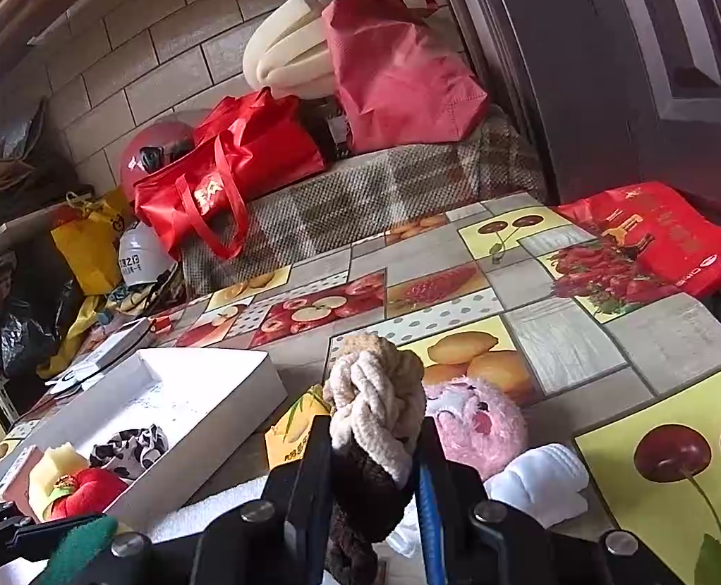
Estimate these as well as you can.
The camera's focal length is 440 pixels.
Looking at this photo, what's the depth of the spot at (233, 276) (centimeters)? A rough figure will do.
88 cm
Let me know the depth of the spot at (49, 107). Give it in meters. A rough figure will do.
1.07 m
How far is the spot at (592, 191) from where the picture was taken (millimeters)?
714 mm
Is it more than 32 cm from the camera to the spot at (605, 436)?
no
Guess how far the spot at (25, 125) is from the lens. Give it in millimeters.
979 mm
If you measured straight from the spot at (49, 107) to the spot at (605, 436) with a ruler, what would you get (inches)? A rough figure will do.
63 in
